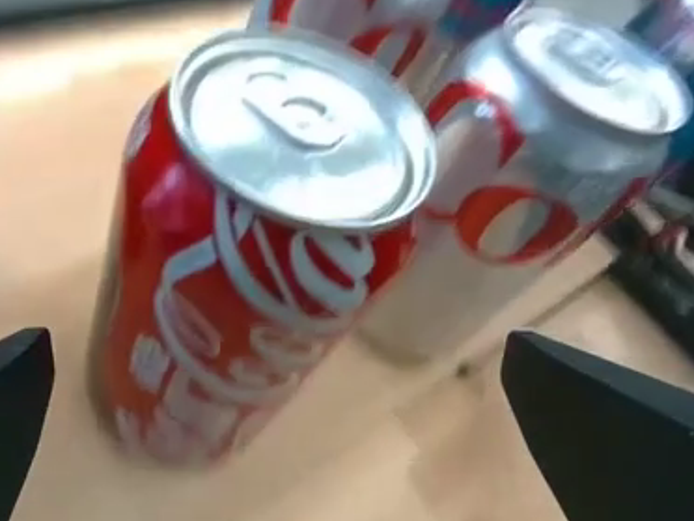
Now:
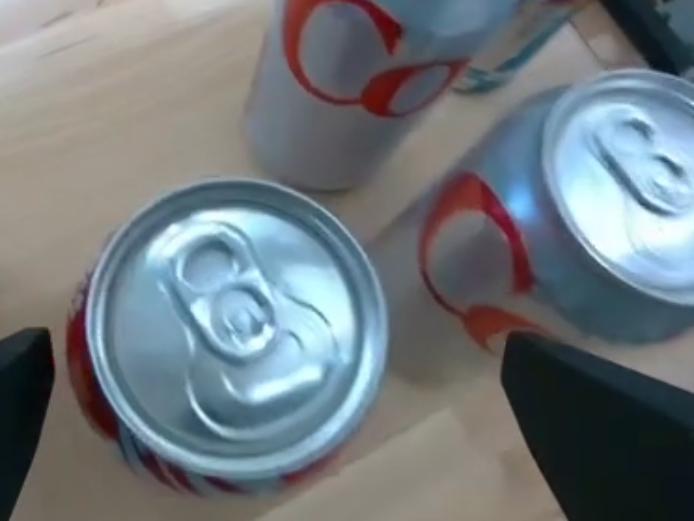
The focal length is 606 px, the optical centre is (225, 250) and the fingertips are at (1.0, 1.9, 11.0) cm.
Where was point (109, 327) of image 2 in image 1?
[187, 112]
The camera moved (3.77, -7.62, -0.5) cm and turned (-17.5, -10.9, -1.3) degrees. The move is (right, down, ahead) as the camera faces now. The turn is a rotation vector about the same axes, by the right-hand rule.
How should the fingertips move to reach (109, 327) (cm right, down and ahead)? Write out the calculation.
Same point in image 1: (187, 112)
Lens distortion: small
Corrected for the turn = (187, 112) rotated by (17.5, 10.9, 1.3) degrees = (312, -107)
Parallax in y = -107 - 327 = -434 px
Pixels from centre = -107 - 250 = -357 px
Depth = (focal length × move down - pixels from centre × move ahead) / parallax = (606 × (-7.62) - (-357) × (-0.5)) / (-434) = (-4617.72 - 178.5) / (-434) = -4796.22 / (-434) = 11.1 cm
Right of the camera = (x - centre x) × depth / focal length = (109 - 225) × 11.1 / 606 = -2.1 cm
Down from the camera = (y - centre y) × depth / focal length = (327 - 250) × 11.1 / 606 = 1.4 cm
Offset = (right, down, depth) - fingertips = (-2.1, 1.4, 11.1) - (1.0, 1.9, 11.0) = (-3.1, -0.5, 0.1) cm
Between the fingers? maybe
